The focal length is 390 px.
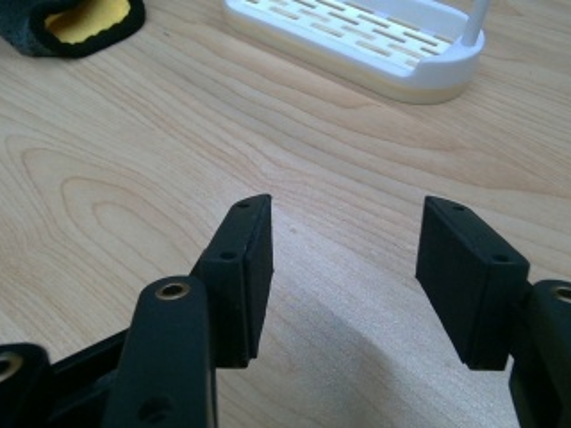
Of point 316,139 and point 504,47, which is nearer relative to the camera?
point 316,139

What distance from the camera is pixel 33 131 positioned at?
0.194 m

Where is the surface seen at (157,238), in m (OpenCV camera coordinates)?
(-0.049, 0.009, 0.155)

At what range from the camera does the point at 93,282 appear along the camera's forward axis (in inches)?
5.69

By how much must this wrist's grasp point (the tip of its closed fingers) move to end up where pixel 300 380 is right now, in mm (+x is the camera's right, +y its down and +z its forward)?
(-13, 46, 9)

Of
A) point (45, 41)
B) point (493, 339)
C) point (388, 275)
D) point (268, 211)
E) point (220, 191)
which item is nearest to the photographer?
point (493, 339)

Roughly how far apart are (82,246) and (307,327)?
9.1cm

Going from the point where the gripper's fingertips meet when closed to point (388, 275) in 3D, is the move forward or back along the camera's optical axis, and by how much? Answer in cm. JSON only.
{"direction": "forward", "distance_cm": 2.9}

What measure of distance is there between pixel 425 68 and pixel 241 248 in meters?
0.154

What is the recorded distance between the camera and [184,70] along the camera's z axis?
222 millimetres

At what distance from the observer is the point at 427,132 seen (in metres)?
0.187

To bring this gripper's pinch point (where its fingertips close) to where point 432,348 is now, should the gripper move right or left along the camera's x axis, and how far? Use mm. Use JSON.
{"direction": "right", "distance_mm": 31}

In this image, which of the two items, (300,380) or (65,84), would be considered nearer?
(300,380)

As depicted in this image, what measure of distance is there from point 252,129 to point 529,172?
0.432ft

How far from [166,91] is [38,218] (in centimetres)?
9.0

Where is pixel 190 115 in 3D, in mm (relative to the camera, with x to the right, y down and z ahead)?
(-47, -50, 199)

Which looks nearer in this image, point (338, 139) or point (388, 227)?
point (388, 227)

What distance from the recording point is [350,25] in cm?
22.6

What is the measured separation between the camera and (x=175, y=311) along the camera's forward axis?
66mm

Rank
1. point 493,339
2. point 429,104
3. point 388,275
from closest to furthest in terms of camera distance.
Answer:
point 493,339, point 388,275, point 429,104

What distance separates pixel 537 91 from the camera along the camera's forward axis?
0.681 ft

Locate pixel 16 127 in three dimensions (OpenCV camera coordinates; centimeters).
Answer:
(-12.9, -4.2, 19.6)

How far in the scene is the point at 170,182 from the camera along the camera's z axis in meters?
0.172

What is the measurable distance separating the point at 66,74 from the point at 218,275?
0.203m

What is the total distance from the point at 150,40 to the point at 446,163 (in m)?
0.189

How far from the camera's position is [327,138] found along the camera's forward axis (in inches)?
7.33

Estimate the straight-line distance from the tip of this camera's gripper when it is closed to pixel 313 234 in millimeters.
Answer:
42
